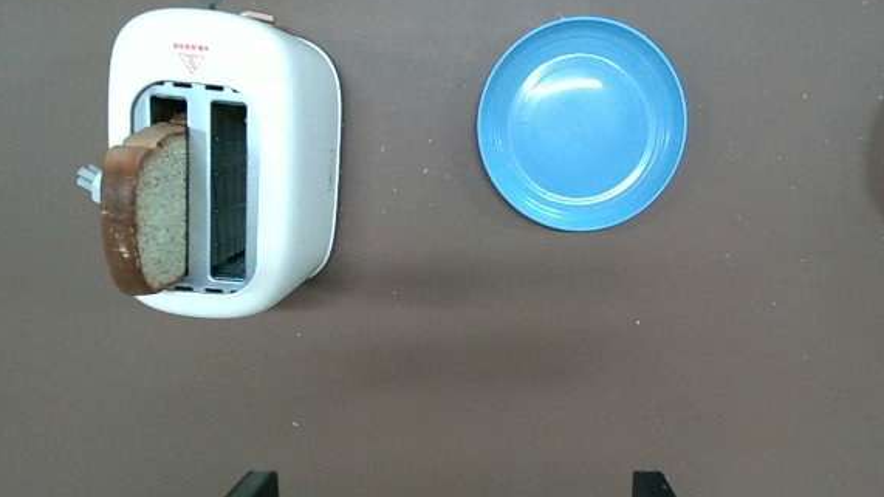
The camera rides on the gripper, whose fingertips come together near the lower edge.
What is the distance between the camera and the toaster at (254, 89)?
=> 415 millimeters.
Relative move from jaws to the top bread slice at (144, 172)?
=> Left: 205 millimeters, up: 96 millimeters and forward: 209 millimeters.
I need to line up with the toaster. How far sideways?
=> Left: 158 millimeters.
